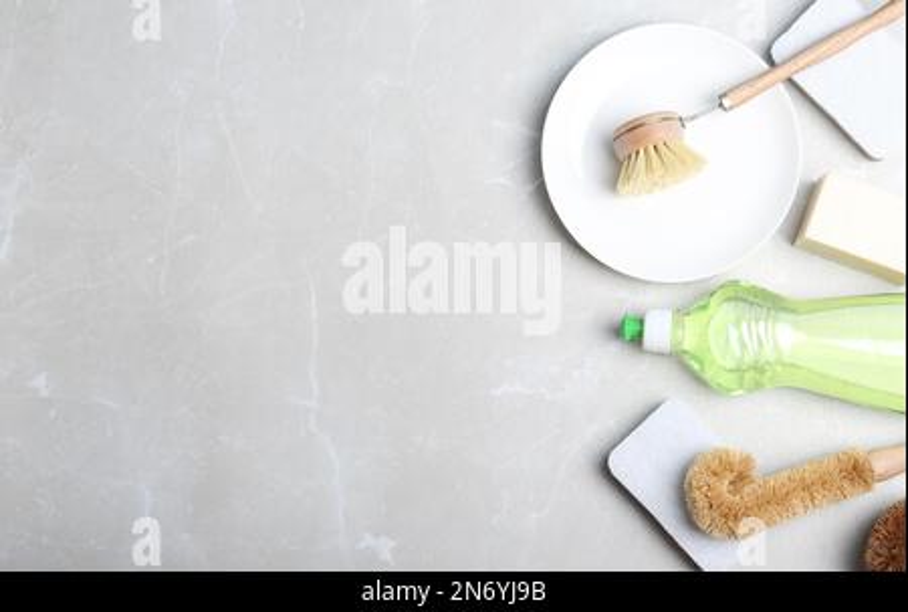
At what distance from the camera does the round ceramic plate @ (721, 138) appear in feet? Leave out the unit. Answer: 5
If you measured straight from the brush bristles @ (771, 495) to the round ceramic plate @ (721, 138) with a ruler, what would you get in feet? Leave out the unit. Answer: 1
